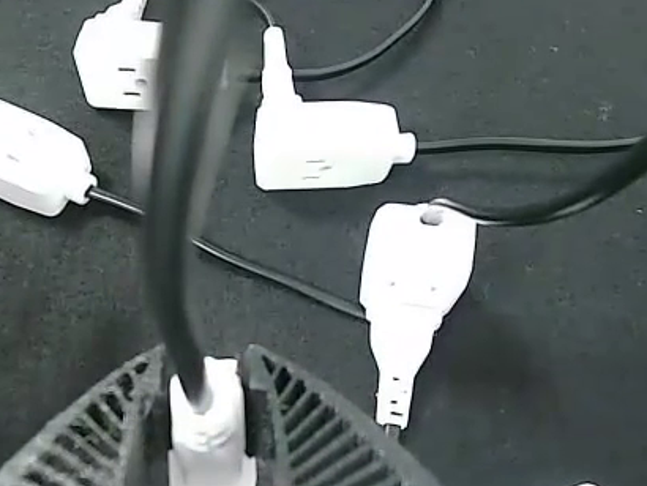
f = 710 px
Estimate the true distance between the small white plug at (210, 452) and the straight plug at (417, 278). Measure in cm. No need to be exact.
10 cm
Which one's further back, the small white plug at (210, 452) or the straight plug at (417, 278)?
the straight plug
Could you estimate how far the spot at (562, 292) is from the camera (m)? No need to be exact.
0.24 m
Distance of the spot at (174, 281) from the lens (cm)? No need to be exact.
9 cm
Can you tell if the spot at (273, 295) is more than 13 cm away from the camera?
yep
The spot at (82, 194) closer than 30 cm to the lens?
yep
